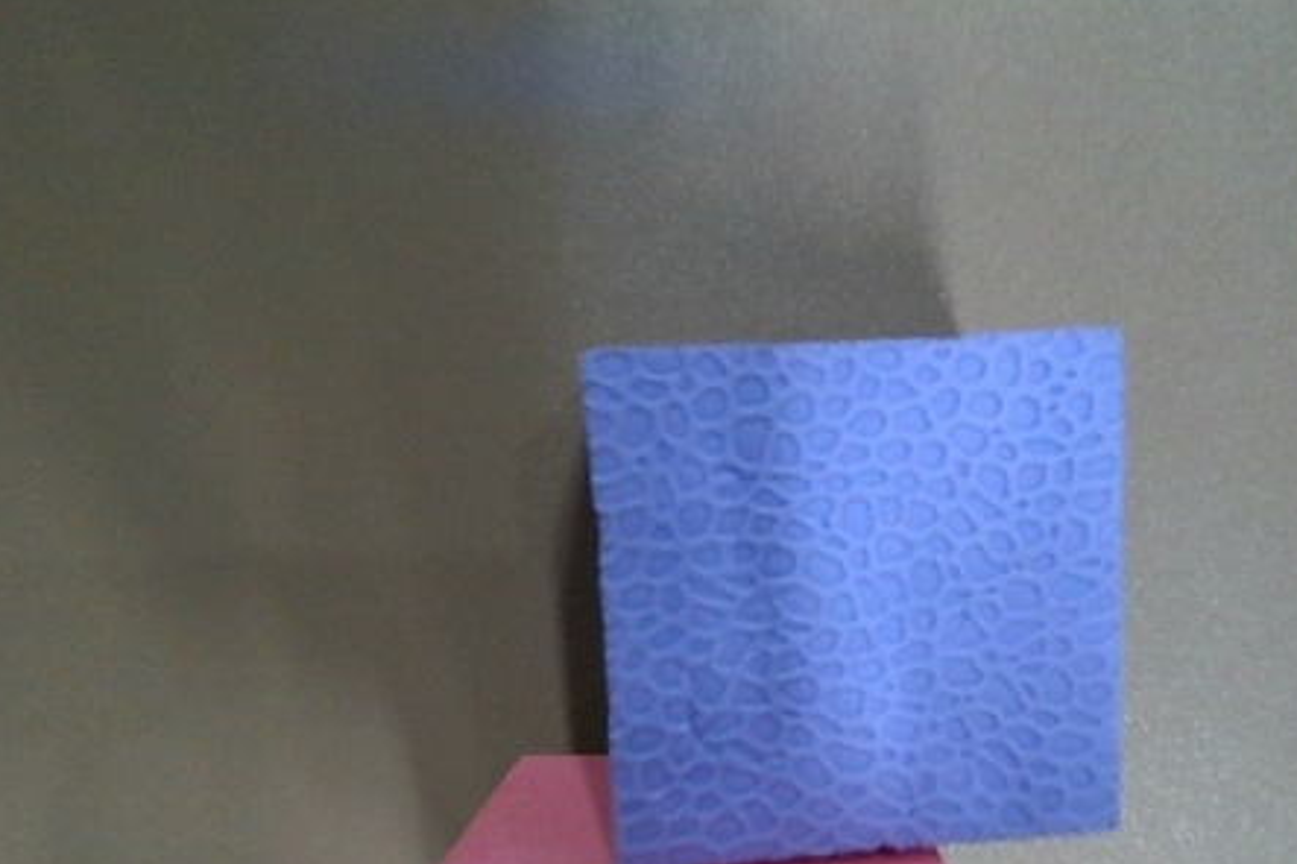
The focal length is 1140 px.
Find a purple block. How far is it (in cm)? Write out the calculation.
Position in the image: (862, 540)
Edge pixels: (603, 612), (1120, 575)
Apparent size = √((1120 - 603)² + (612 - 575)²) = 518 px
Real size ≈ 5.8 cm
Depth = focal length · real size / apparent size = 1140 · 5.8 / 518 = 12.8 cm
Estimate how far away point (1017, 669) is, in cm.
12.7
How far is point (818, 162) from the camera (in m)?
0.183
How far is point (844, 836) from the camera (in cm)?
12.8
